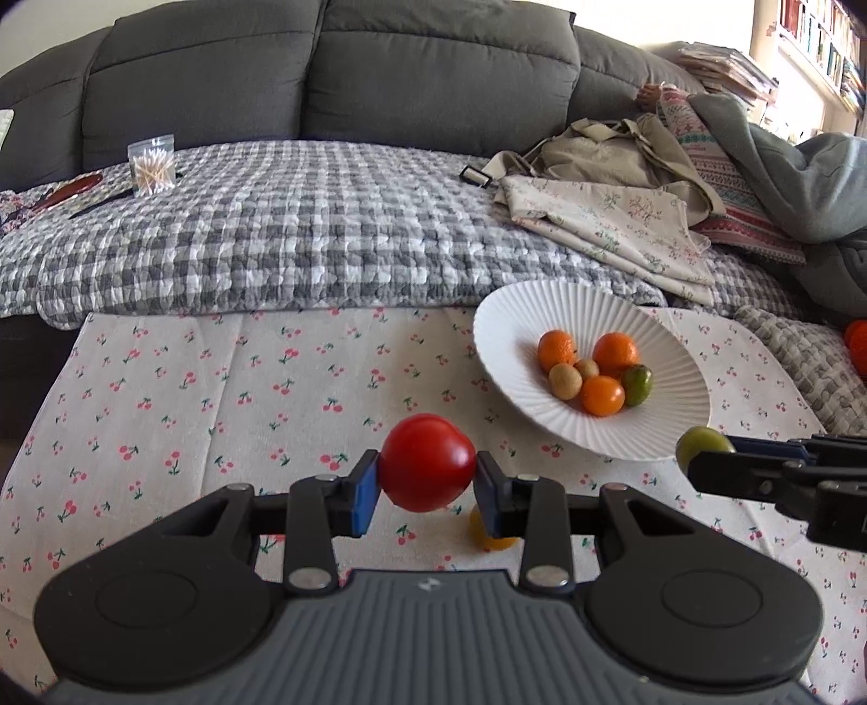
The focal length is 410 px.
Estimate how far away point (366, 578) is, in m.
0.061
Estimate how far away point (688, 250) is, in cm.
48.5
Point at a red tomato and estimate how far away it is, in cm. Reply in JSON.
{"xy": [427, 463], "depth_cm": 13.5}
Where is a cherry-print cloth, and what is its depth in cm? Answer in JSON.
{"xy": [217, 379], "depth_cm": 29.1}
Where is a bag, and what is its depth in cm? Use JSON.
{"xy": [612, 157], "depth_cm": 61.6}
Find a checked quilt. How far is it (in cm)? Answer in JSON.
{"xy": [298, 228], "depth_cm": 37.2}
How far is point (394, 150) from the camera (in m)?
0.703
